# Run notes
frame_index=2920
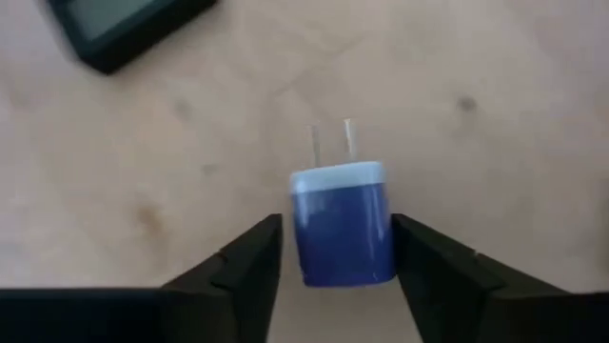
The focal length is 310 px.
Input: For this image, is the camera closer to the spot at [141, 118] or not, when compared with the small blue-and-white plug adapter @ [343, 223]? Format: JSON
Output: {"estimate": false}
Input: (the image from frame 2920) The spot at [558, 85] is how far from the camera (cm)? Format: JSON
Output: {"estimate_cm": 11.1}
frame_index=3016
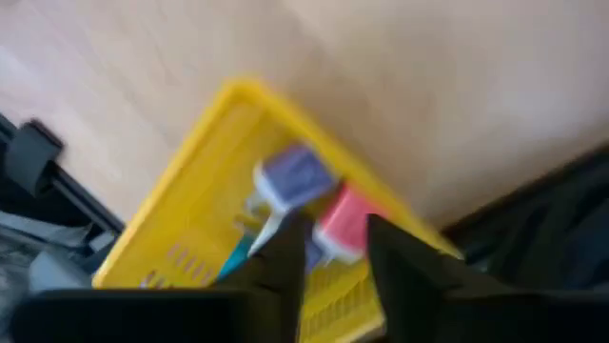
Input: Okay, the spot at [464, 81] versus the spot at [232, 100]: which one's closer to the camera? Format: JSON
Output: {"estimate": "spot at [232, 100]"}
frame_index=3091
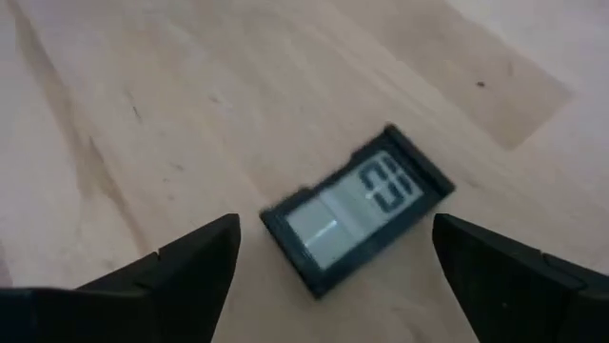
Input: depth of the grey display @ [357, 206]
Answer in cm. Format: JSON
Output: {"estimate_cm": 11.2}
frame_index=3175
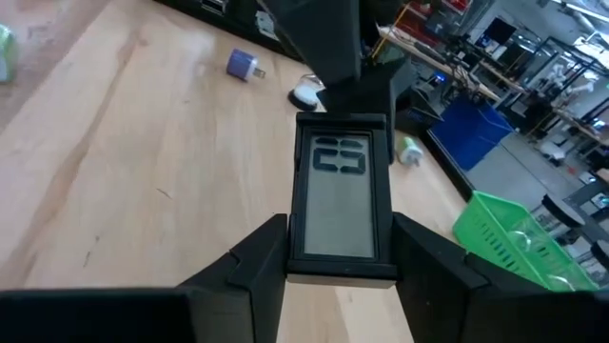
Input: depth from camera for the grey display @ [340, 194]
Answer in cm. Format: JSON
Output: {"estimate_cm": 10.3}
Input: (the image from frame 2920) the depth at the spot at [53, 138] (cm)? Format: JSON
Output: {"estimate_cm": 13.2}
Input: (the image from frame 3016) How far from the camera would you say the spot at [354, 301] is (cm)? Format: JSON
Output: {"estimate_cm": 15.6}
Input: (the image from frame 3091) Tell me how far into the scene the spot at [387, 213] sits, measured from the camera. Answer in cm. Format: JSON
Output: {"estimate_cm": 11.0}
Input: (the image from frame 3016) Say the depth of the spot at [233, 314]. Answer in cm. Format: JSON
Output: {"estimate_cm": 3.5}
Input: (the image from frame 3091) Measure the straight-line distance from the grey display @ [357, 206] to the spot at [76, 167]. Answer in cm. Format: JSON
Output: {"estimate_cm": 12.3}
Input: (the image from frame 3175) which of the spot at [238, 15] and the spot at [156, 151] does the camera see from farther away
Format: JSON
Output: {"estimate": "spot at [238, 15]"}
